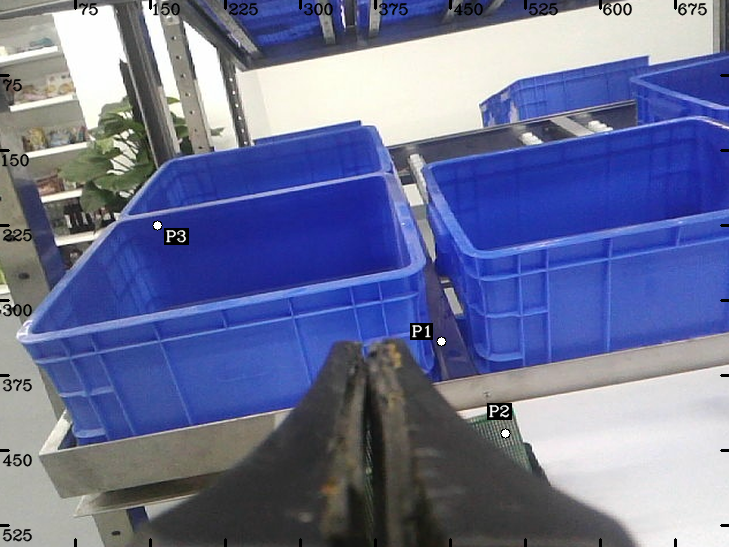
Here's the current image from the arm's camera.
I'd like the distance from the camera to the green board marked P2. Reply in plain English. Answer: Roughly 17.8 in from the viewpoint.
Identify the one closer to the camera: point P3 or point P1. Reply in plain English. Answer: Point P1 sits closer.
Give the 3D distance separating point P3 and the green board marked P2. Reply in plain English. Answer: About 24.6 in.
